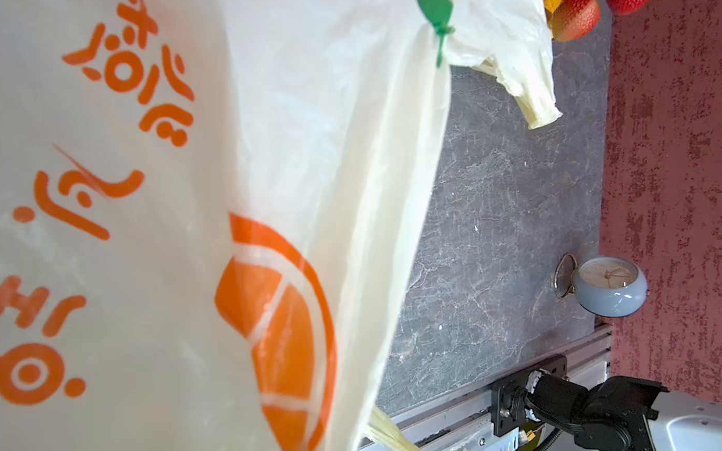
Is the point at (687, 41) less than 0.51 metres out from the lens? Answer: no
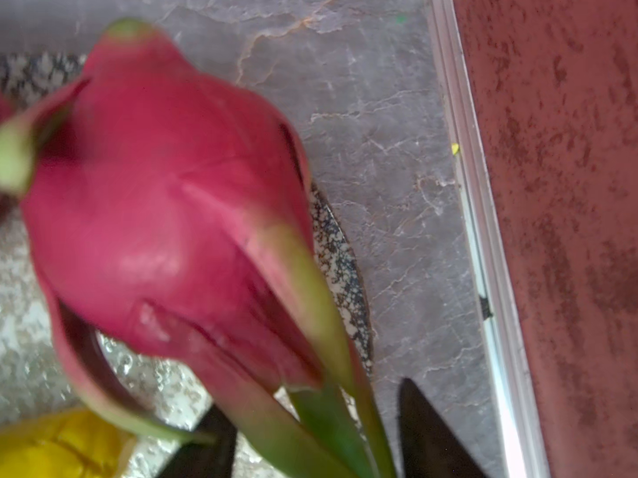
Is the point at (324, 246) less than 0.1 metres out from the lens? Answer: no
